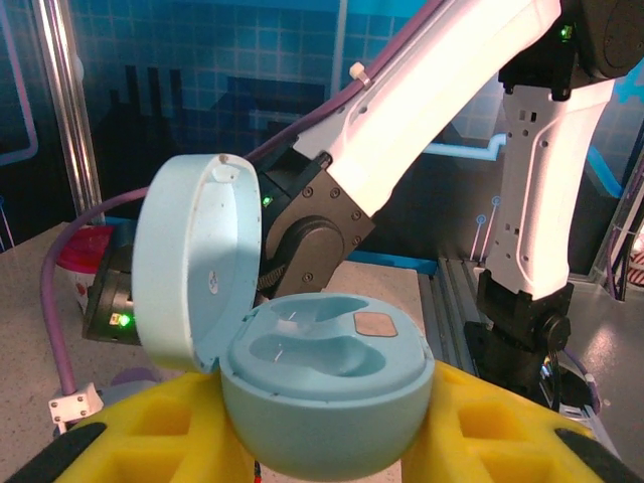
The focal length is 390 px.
From where the picture was taken, the spot at pixel (319,123) is about twenty-six centimetres away.
distance from the spot at pixel (319,123) to the case at (332,404) is roughly twenty-two centimetres
Out of the case at (332,404) and the spot at pixel (634,161), closest to the camera is the case at (332,404).
The spot at pixel (589,230) lies at roughly seventy centimetres from the camera.
Along the camera's viewing axis, the spot at pixel (368,282) is sixty-six centimetres out.
The spot at pixel (352,413) sits six centimetres from the camera.
